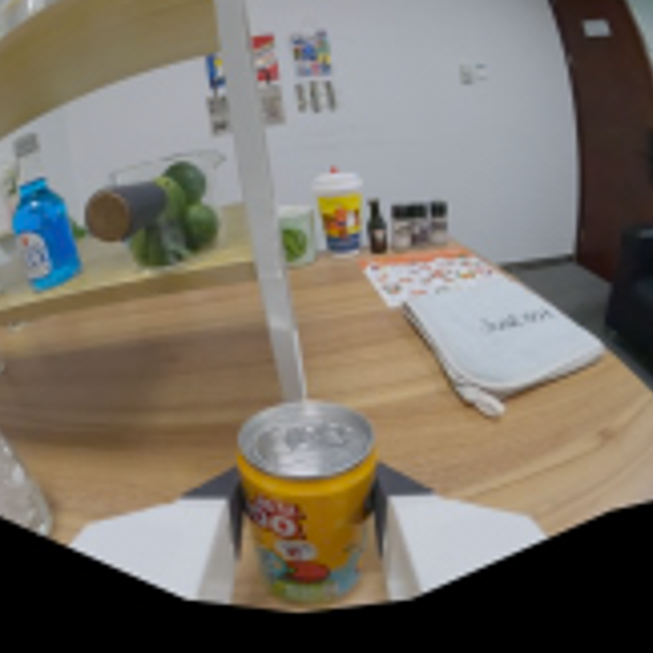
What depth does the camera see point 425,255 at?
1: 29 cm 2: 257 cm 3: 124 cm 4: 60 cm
4
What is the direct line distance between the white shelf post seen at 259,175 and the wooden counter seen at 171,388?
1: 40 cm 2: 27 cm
2
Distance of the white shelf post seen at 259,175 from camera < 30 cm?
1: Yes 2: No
1
